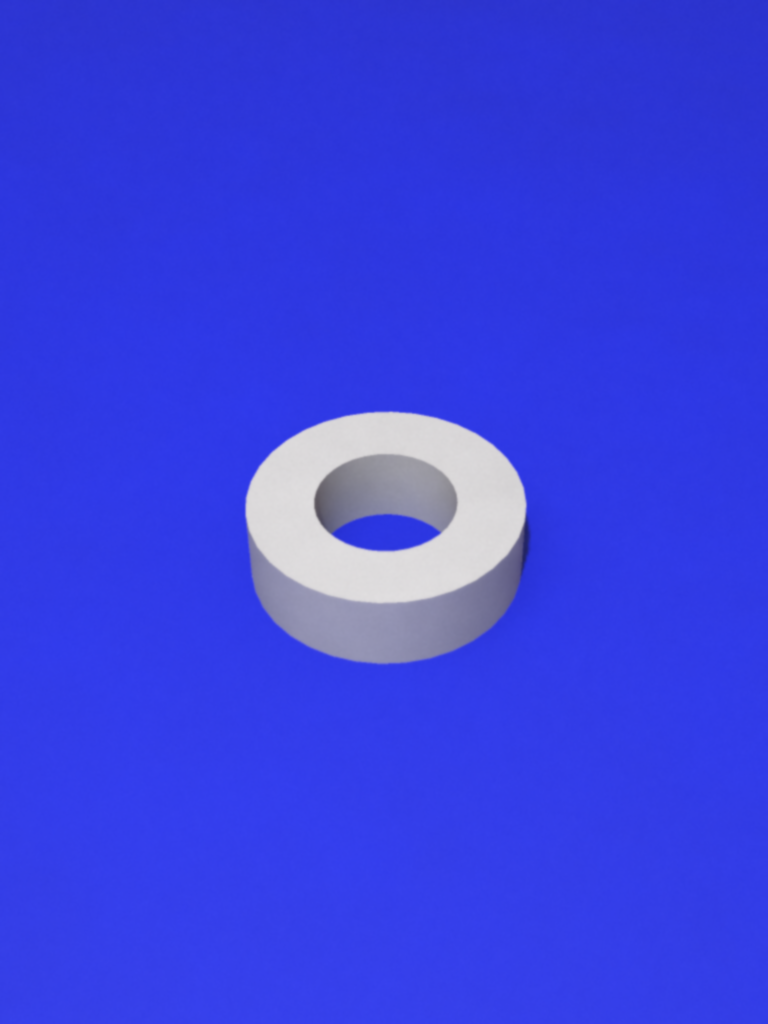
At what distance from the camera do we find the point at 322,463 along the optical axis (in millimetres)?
342

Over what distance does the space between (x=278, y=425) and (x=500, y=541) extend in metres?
0.084

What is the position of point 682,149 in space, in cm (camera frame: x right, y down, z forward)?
(9.6, -11.6, 48.0)

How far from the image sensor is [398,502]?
1.162 feet

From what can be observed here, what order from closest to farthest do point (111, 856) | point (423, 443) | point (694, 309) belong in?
point (111, 856) < point (423, 443) < point (694, 309)

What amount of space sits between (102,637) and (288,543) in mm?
47

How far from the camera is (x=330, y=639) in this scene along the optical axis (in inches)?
12.64

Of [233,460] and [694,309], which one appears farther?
[694,309]

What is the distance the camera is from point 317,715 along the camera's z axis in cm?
31.3

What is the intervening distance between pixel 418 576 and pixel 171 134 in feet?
0.773

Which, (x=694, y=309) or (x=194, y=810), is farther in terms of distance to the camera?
(x=694, y=309)

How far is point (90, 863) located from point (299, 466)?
102 millimetres

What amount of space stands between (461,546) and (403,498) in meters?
0.035

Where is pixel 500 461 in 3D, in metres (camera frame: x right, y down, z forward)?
(0.027, -0.012, 0.342)

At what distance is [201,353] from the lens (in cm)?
40.4

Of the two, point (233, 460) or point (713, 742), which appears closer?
point (713, 742)

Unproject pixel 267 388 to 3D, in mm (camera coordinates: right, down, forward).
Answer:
(-31, -32, 393)

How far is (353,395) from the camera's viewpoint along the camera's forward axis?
390 millimetres

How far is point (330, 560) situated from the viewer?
31.9 centimetres

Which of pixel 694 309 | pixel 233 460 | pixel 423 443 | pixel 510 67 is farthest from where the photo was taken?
pixel 510 67

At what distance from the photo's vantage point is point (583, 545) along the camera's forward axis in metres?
0.349

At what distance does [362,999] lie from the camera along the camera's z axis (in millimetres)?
266

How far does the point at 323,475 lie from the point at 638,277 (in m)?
0.137
